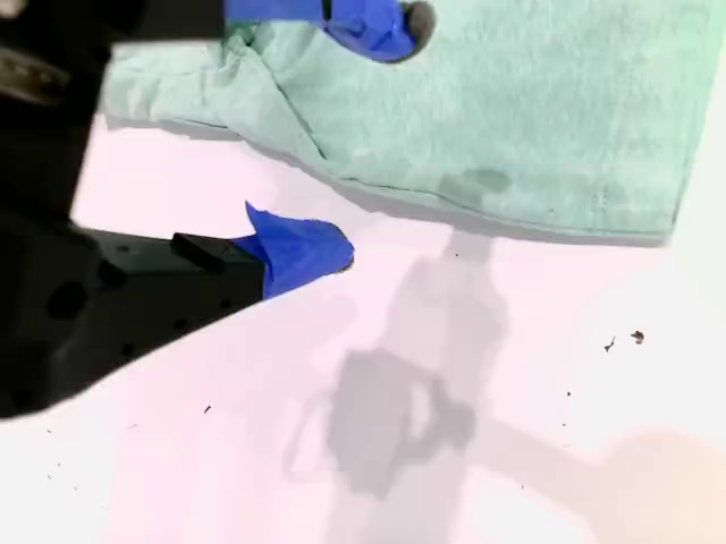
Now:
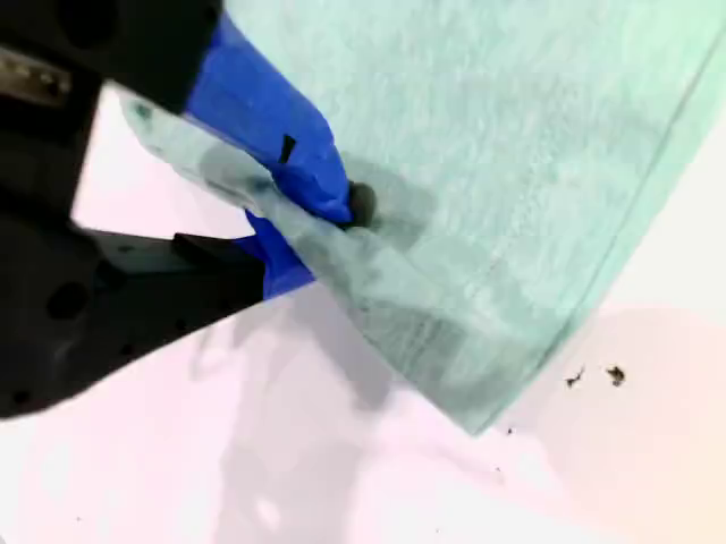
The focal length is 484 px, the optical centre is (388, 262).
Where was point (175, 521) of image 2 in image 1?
[292, 522]
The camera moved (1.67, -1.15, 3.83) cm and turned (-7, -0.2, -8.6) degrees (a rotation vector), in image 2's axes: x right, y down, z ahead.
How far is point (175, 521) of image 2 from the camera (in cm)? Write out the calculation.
In image 1: (292, 522)
Lens distortion: too large to triangulate
Estimated depth ≈ 14.7 cm
